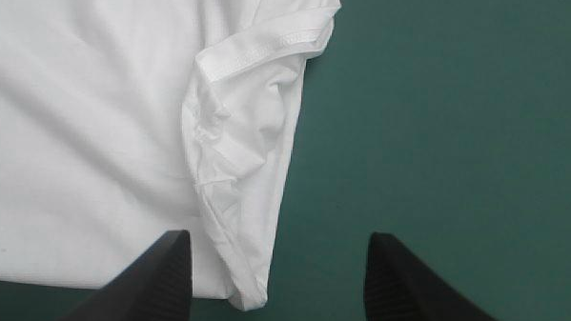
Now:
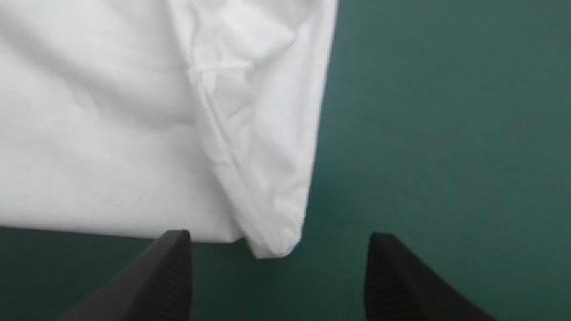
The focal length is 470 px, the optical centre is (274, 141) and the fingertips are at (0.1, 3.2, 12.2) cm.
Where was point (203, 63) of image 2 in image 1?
[204, 178]
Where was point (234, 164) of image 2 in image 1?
[229, 242]
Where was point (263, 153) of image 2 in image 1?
[243, 240]
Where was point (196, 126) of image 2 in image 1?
[202, 219]
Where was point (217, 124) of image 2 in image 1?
[216, 217]
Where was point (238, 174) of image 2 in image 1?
[232, 249]
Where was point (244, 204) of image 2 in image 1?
[237, 268]
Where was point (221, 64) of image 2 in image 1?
[216, 178]
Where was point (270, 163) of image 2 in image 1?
[247, 247]
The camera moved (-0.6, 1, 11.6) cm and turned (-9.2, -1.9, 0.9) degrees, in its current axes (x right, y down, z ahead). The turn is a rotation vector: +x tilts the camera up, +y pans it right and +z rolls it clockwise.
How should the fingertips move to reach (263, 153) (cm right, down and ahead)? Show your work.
Match in image 1: (243, 240)
Lens distortion: small
With the camera's turn undone = (243, 240) rotated by (9.2, 1.9, -0.9) degrees = (260, 163)
Disparity in y = 163 − 153 = 10 px
Pixels from centre = 163 − 141 = 22 px
Depth = (focal length × move down − pixels from centre × move ahead) ÷ disparity = (470 × 1 − 22 × 11.6) ÷ 10 = (470 − 255.2) ÷ 10 = 214.8 ÷ 10 = 21.5 cm
Right of the camera = (x − centre x) × depth ÷ focal length = (263 − 274) × 21.5 ÷ 470 = -0.5 cm
Down from the camera = (y − centre y) × depth ÷ focal length = (153 − 141) × 21.5 ÷ 470 = 0.5 cm
Offset = (right, down, depth) − fingertips = (-0.5, 0.5, 21.5) − (0.1, 3.2, 12.2) = (-0.6, -2.7, 9.3) cm
Between the fingers? no
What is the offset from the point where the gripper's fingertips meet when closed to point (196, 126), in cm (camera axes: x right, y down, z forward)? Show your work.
Match in image 1: (202, 219)
Lens distortion: small, but there's too little parallax to triangulate reliably
Depth by eye ≈ 21.8 cm
Right of the camera = (x − centre x) × depth ÷ focal length = (196 − 274) × 21.8 ÷ 470 = -3.6 cm
Down from the camera = (y − centre y) × depth ÷ focal length = (126 − 141) × 21.8 ÷ 470 = -0.7 cm
Offset = (right, down, depth) − fingertips = (-3.6, -0.7, 21.8) − (0.1, 3.2, 12.2) = (-3.7, -3.9, 9.6) cm
Between the fingers? no
